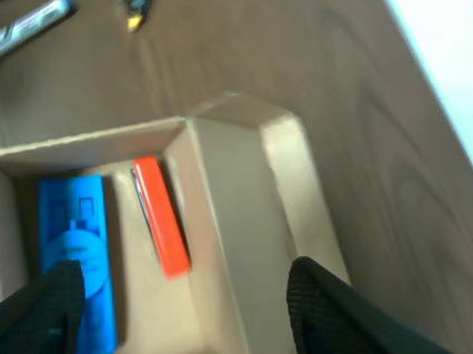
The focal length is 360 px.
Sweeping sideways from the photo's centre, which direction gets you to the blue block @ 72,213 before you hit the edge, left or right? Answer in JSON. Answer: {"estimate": "left"}
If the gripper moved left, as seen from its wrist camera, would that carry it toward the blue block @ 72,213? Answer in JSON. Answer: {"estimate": "yes"}
